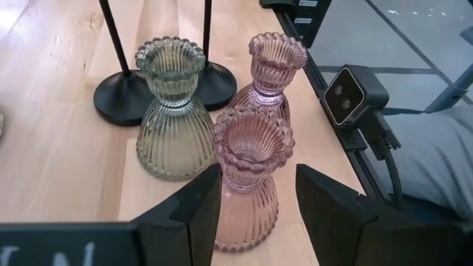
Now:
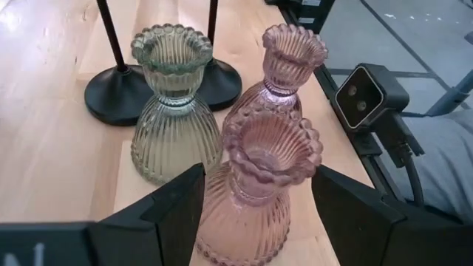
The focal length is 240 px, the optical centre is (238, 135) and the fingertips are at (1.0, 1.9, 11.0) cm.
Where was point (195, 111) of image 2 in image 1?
[192, 112]
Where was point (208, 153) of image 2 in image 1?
[204, 149]
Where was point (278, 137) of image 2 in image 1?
[261, 133]
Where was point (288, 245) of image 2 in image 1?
[276, 231]
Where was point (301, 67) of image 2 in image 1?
[282, 71]
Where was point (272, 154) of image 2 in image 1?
[255, 148]
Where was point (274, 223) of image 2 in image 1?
[260, 208]
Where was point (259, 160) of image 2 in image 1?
[244, 154]
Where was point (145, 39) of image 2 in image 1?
[146, 51]
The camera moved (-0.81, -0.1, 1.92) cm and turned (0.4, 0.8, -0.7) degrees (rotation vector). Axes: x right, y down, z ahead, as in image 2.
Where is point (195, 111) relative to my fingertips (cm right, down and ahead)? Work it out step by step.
Match in image 1: (192, 112)
Lens distortion: small
Corrected for the turn = (192, 112) rotated by (-0.4, -0.8, 0.7) degrees = (189, 113)
Parallax in x = 189 − 195 = -6 px, too small to triangulate
Depth ≈ 14.8 cm
Right of the camera = (x − centre x) × depth ÷ focal length = (195 − 238) × 14.8 ÷ 240 = -2.7 cm
Down from the camera = (y − centre y) × depth ÷ focal length = (111 − 135) × 14.8 ÷ 240 = -1.5 cm
From the fingertips = (right, down, depth) − fingertips = (-2.7, -1.5, 14.8) − (1.0, 1.9, 11.0) = (-3.7, -3.4, 3.8) cm
Is that point where the fingertips would close? no
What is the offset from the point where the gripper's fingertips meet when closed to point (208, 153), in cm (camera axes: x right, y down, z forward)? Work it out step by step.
Match in image 1: (204, 149)
Lens distortion: small
Corrected for the turn = (204, 149) rotated by (-0.4, -0.8, 0.7) degrees = (200, 150)
Parallax in x = 200 − 208 = -8 px, too small to triangulate
Depth ≈ 16.4 cm
Right of the camera = (x − centre x) × depth ÷ focal length = (208 − 238) × 16.4 ÷ 240 = -2.0 cm
Down from the camera = (y − centre y) × depth ÷ focal length = (153 − 135) × 16.4 ÷ 240 = 1.2 cm
From the fingertips = (right, down, depth) − fingertips = (-2.0, 1.2, 16.4) − (1.0, 1.9, 11.0) = (-3.0, -0.7, 5.4) cm
Is that point where the fingertips would close? no
